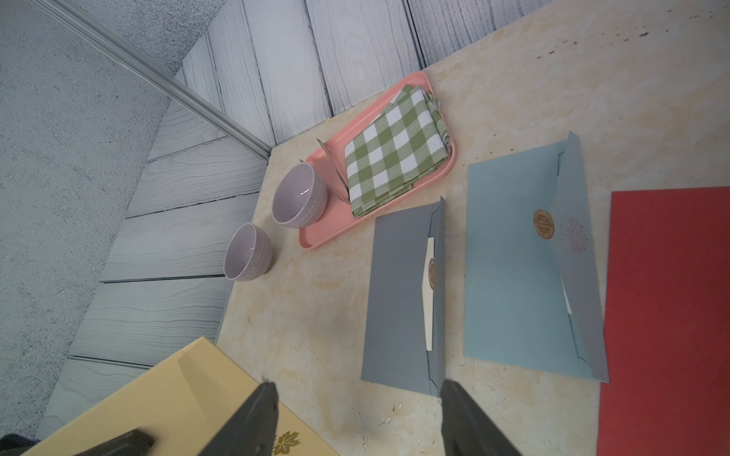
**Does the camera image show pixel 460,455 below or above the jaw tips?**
below

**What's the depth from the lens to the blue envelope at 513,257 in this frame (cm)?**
27.0 cm

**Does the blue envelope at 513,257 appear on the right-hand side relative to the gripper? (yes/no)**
yes

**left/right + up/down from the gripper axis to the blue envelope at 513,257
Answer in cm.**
right 16.0 cm, then down 4.6 cm

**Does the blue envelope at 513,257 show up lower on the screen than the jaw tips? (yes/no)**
no

